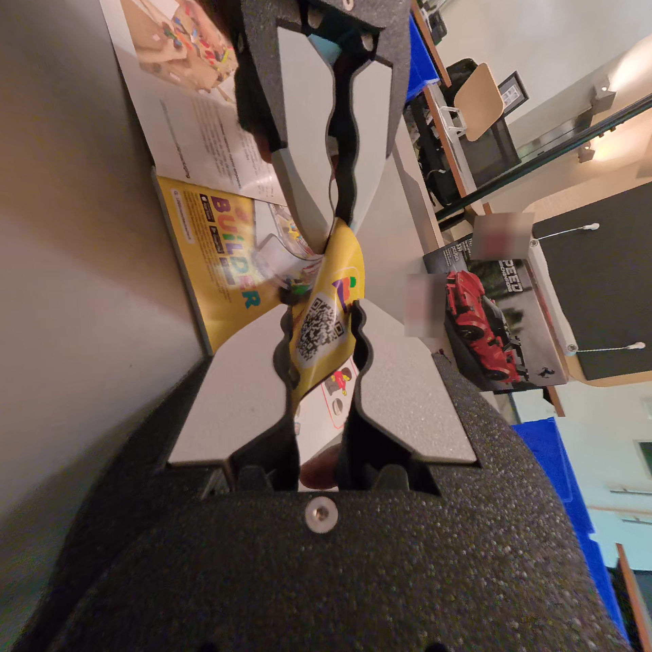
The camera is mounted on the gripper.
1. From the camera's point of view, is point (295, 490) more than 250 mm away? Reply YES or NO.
NO.
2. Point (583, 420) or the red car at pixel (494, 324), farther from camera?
The farther one is point (583, 420).
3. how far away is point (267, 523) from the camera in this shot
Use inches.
Point (267, 523) sits about 1.9 in away.
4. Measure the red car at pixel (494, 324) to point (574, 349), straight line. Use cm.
Somewhere around 14.9 cm.
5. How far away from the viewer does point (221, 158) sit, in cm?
Looks like 19.9 cm.
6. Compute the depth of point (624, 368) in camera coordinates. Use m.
Somewhere near 0.443 m.
